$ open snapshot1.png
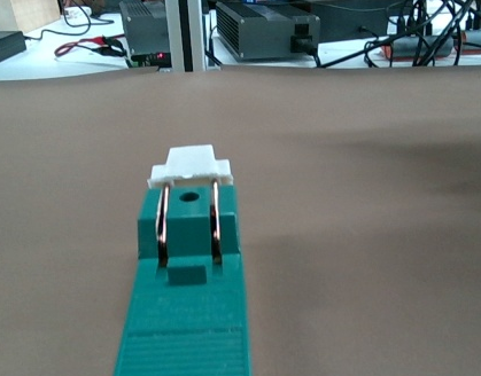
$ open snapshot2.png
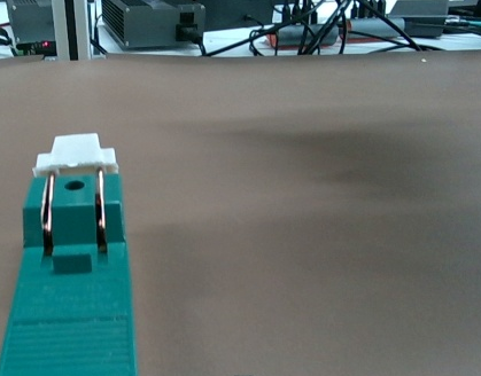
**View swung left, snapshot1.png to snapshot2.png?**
no

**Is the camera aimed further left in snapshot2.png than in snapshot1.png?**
no

